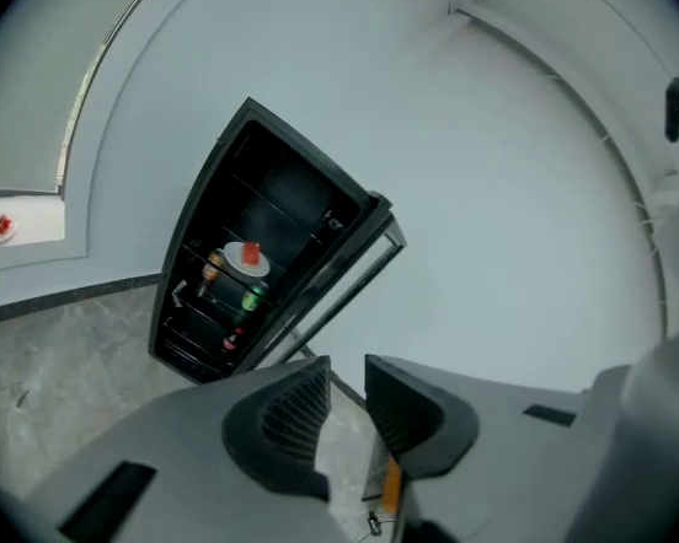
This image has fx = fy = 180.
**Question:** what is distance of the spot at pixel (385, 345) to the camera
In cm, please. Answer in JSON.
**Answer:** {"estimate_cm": 108}

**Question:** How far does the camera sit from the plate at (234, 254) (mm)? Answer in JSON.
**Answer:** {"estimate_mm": 519}

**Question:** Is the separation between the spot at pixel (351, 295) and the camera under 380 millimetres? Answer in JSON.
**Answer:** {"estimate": false}

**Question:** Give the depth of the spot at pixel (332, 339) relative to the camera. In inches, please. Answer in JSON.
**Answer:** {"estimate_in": 47}

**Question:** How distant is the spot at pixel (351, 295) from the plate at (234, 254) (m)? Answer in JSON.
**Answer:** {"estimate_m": 0.47}

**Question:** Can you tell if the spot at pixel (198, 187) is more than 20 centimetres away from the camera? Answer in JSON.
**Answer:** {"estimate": true}

